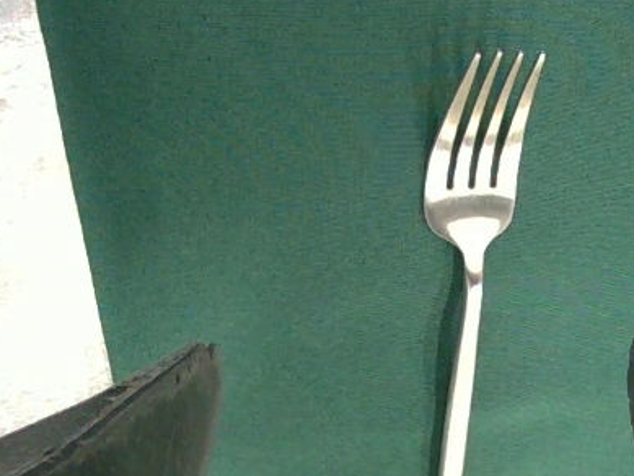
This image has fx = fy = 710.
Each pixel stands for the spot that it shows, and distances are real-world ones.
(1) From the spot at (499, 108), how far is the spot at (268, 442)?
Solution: around 0.123 m
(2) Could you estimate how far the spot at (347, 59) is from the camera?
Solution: around 0.179 m
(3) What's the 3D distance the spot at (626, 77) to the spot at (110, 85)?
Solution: around 0.136 m
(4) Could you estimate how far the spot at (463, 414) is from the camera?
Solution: around 0.225 m
